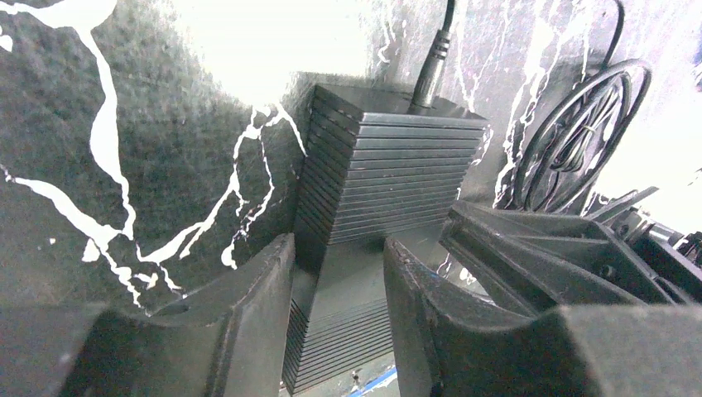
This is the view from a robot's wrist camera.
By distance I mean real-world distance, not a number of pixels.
**What's the spatial distance between pixel (347,365) and pixel (387,175)? A rough figure will do.**
The 3D distance between pixel (347,365) and pixel (387,175) comes to 4 in.

**Depth of pixel (175,222) from the viewer? A rough figure will do.**
Looking through the camera, pixel (175,222) is about 5 in away.

**What distance separates pixel (146,216) from the camera? A rough figure will do.**
Measured from the camera, pixel (146,216) is 4 in away.

**Depth order question: does pixel (347,365) come after pixel (387,175) going away from the camera?**
Yes.

**Checking: how far is pixel (449,309) from my camera right now? A rough figure will do.**
Along the camera's viewing axis, pixel (449,309) is 3 in out.

**Is pixel (214,156) nearer to the camera than pixel (593,75), or the other way round?**
For pixel (593,75) versus pixel (214,156), closer to the camera is pixel (214,156).

**Measure how far pixel (449,309) and pixel (175,222) are from each other. A rough figure will do.**
Pixel (449,309) and pixel (175,222) are 4 in apart.

